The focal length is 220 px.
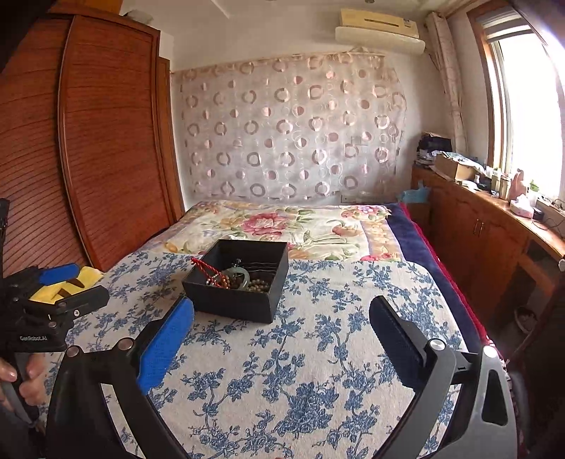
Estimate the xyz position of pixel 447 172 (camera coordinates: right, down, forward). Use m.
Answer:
(1.284, -0.509, 1.269)

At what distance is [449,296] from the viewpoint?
0.59 m

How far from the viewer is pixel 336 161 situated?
6.426 feet

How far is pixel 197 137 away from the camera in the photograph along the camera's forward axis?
1.99 metres

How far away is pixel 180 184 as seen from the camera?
226.0 centimetres

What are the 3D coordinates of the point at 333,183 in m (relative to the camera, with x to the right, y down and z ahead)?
(0.515, -0.539, 2.058)

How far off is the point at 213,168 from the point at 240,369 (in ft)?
7.28

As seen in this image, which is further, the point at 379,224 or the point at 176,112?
the point at 176,112

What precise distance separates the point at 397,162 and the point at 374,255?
1.44 meters

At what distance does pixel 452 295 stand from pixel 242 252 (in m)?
0.74

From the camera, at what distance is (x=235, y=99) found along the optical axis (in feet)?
5.84

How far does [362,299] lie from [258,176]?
1.99 m

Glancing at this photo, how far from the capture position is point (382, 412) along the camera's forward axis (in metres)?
0.15

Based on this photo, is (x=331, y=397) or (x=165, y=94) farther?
(x=165, y=94)

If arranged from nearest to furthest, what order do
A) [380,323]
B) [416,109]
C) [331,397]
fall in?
[380,323]
[331,397]
[416,109]

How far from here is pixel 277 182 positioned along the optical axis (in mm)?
2129

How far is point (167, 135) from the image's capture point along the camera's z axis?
186.9 centimetres
